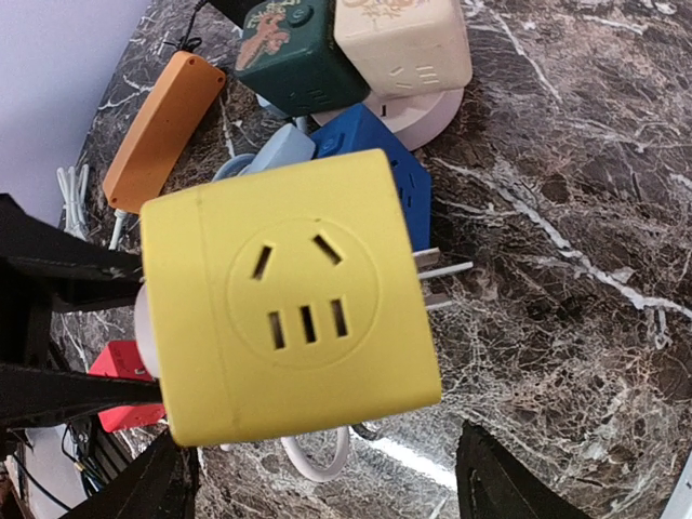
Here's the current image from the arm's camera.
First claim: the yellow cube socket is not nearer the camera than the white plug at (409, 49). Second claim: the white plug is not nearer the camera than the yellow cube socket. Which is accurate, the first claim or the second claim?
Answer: the second claim
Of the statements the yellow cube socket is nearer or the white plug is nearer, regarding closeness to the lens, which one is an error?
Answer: the white plug is nearer
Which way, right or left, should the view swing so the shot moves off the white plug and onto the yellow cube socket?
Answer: left
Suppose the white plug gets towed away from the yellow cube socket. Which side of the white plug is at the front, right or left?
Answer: right
